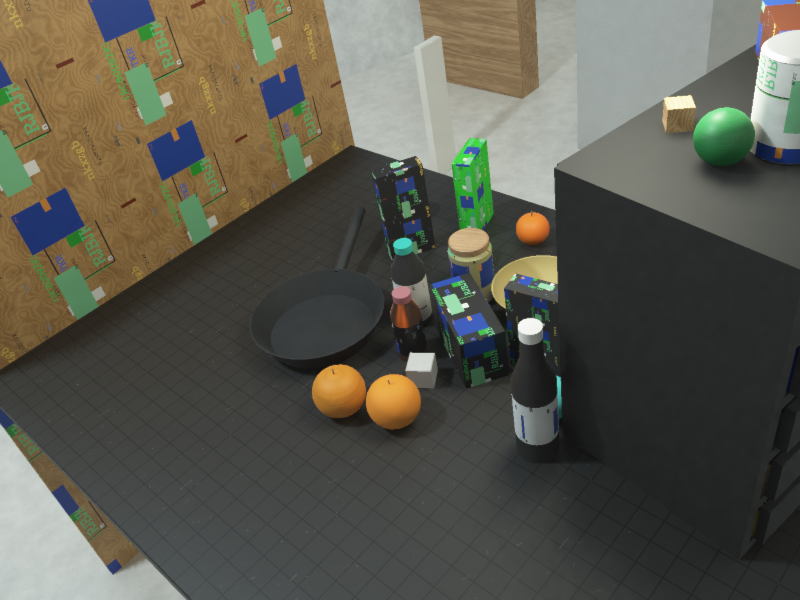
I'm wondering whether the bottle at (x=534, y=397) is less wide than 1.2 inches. no
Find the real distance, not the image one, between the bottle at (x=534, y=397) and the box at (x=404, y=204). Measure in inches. Somewhere around 21.7 inches.
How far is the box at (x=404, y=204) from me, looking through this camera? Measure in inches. 55.1 inches.
